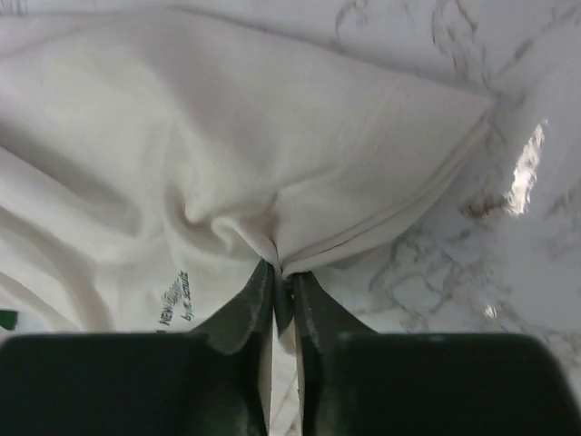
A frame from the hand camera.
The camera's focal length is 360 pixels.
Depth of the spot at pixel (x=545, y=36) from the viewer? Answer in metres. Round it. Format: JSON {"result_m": 0.09}
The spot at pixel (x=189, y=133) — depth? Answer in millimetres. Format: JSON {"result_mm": 143}
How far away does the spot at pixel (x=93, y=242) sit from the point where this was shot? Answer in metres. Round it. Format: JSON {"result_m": 0.20}
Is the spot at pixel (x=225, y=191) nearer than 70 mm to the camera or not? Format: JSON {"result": false}
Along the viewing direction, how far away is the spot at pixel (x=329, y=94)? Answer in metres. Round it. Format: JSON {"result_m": 0.12}
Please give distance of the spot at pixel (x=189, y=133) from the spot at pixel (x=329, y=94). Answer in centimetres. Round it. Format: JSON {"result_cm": 6}
